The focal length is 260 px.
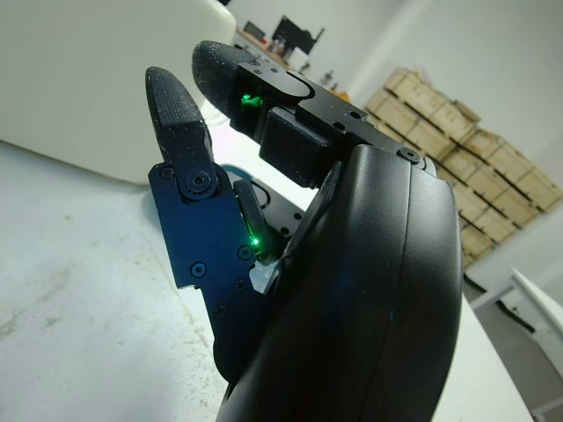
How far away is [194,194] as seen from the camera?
0.075m

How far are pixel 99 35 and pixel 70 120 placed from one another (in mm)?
72

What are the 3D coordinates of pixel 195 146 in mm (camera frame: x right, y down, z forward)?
(-23, -18, 79)

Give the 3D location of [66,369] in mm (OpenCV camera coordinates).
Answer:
(-111, 88, 140)

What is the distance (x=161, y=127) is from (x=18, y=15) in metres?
0.184

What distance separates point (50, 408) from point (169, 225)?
13.6 centimetres

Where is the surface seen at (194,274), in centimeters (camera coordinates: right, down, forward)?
(-2.1, 1.9, 7.2)

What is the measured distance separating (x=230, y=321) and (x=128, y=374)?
12.9 centimetres

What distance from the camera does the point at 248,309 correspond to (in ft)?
0.237

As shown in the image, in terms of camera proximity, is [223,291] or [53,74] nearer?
[223,291]

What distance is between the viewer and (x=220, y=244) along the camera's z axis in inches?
2.92

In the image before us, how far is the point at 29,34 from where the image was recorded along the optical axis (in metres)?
0.170

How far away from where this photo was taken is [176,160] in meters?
0.077

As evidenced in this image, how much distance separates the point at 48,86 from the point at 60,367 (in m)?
0.193

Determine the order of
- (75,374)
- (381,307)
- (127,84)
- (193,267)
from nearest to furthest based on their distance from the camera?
(381,307) → (193,267) → (75,374) → (127,84)

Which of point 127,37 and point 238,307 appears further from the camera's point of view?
point 127,37

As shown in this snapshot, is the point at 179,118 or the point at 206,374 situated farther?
the point at 206,374

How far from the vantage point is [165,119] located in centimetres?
8.0

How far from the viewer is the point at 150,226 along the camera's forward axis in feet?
0.759

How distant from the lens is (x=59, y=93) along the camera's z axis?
7.83 inches

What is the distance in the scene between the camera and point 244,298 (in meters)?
0.073

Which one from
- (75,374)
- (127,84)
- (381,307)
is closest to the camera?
(381,307)
